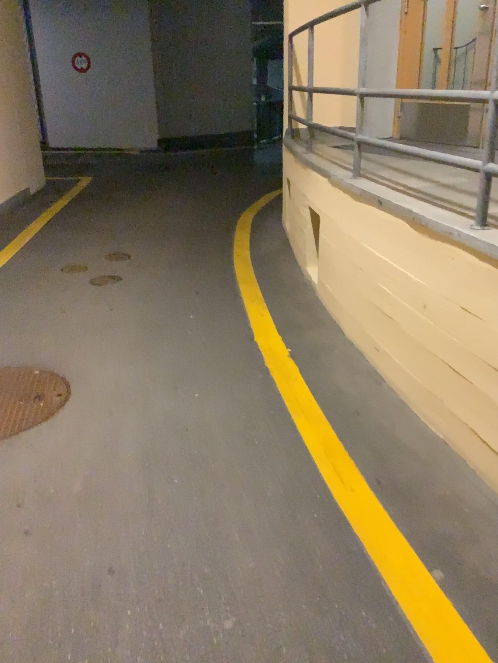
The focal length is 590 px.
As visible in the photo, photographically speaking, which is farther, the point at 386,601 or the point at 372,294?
the point at 372,294

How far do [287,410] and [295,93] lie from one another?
2.87 meters

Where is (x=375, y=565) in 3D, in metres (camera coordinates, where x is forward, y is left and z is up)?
(1.91, -0.41, -0.76)

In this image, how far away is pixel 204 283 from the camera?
4.52 metres

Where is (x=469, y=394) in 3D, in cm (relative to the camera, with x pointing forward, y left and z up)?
(230, -86, -25)

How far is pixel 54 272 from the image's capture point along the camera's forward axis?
4.80m

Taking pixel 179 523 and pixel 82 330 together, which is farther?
pixel 82 330

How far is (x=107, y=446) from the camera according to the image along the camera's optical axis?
2583 mm

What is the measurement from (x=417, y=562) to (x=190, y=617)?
0.74 metres

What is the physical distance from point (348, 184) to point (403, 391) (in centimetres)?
127

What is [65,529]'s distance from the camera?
2.11m

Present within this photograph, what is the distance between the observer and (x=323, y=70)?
4.28 metres

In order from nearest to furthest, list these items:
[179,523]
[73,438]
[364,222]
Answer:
1. [179,523]
2. [73,438]
3. [364,222]

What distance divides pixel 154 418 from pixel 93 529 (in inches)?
29.2

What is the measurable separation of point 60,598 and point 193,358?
168 cm

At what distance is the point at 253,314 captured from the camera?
356 centimetres

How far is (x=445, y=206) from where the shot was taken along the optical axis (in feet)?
8.43

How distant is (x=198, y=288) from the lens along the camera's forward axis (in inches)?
174

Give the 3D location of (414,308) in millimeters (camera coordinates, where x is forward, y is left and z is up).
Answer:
(2665, -752, 105)

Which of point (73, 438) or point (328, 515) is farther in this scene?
point (73, 438)

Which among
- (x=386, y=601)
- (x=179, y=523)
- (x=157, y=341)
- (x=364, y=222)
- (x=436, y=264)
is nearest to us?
(x=386, y=601)

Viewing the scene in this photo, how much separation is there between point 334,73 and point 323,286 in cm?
155

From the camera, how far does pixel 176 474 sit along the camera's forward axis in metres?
2.40
